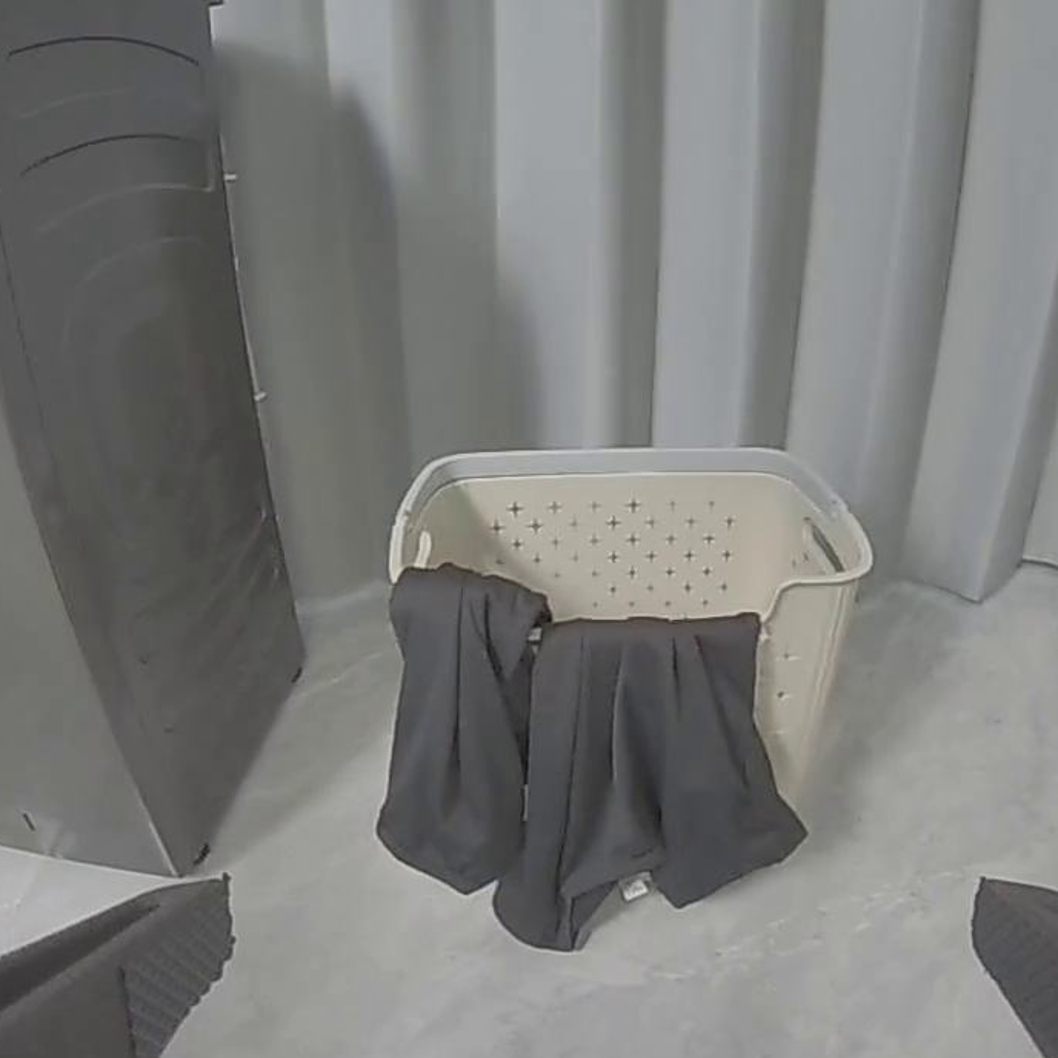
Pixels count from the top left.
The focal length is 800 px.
To grasp the dark grey garment @ 451,821, the gripper must open about 9.5 cm.
Relative to the camera, the laundry basket sits at a depth of 82.4 cm.
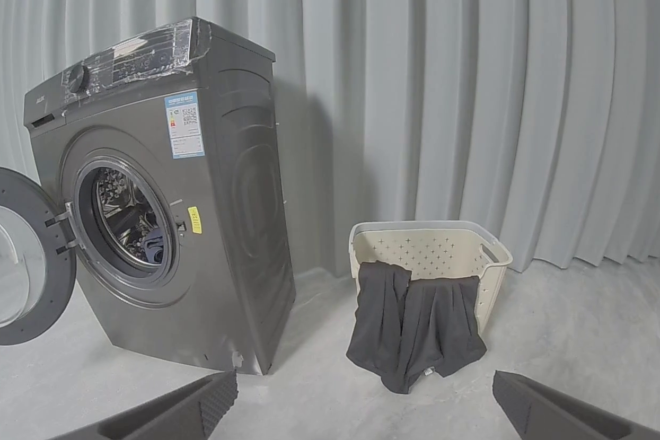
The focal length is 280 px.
Relative to the camera, the grey washing machine sits at a depth of 42.8 cm.
